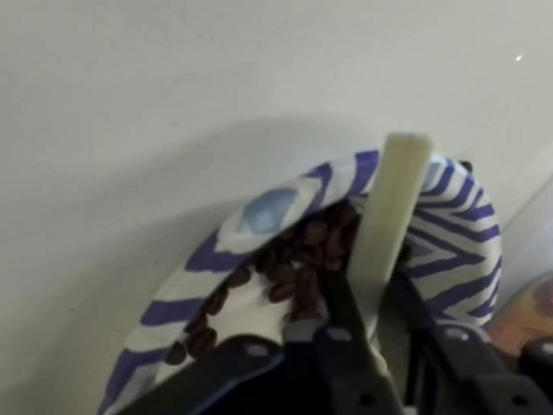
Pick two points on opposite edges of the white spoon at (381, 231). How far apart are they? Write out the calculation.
True size ≈ 1.2 cm
Edges: (359, 224), (403, 238)
Size in pixels = √((403 - 359)² + (238 - 224)²) = 46 px
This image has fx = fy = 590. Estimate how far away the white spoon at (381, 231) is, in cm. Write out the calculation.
Distance = focal length × true size / size in pixels = 590 × 1.2 / 46 = 15.4 cm
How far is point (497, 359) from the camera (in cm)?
11.9
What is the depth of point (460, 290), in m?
0.199
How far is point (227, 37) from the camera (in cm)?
14.7
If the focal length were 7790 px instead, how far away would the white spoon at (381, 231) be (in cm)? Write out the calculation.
Distance = focal length × true size / size in pixels = 7790 × 1.2 / 46 = 203.2 cm
